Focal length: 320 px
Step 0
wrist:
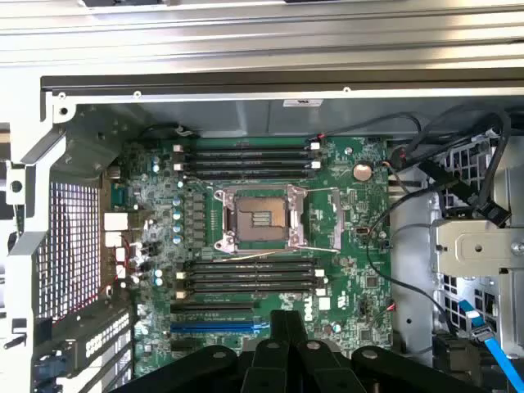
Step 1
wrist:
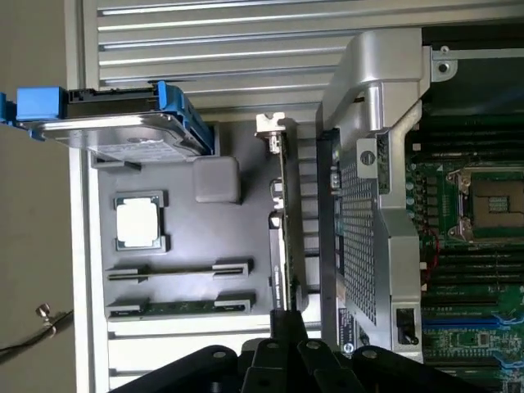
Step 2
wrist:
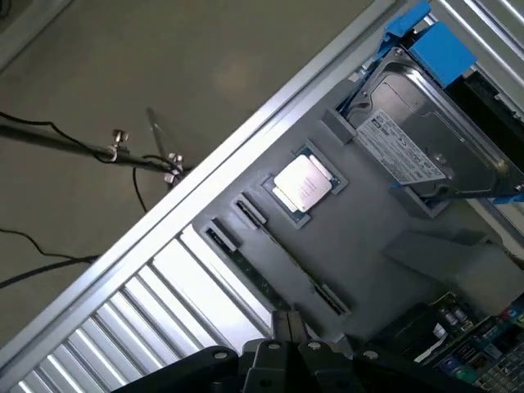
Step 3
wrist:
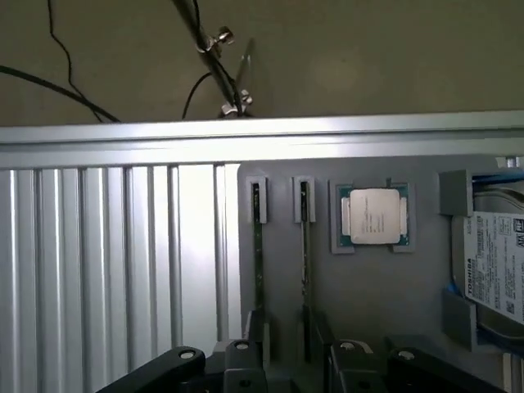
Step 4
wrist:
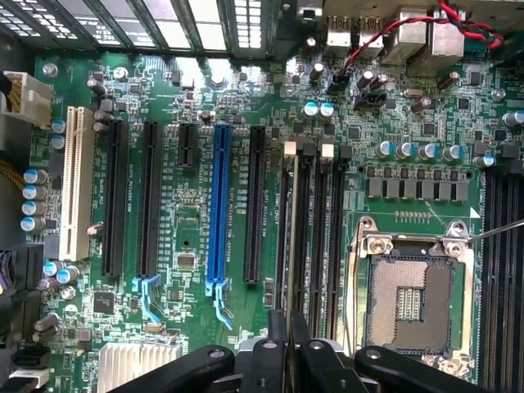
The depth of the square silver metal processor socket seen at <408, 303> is 0.19 m.
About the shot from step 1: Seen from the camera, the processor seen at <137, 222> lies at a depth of 0.33 m.
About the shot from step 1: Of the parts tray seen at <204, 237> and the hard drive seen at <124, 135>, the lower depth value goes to the hard drive.
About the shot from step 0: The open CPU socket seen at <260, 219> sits 0.36 m from the camera.
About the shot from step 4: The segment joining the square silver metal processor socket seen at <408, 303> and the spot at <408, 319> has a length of 0.01 m.
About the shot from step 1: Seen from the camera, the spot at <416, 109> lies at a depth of 0.19 m.
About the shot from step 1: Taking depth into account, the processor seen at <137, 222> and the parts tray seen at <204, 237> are 0.07 m apart.
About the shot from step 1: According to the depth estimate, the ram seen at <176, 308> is 0.33 m from the camera.
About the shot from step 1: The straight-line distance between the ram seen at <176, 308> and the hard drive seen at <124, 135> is 0.19 m.
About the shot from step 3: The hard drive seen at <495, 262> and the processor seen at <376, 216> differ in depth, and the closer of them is the hard drive.
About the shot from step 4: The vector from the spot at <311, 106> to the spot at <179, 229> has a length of 0.11 m.
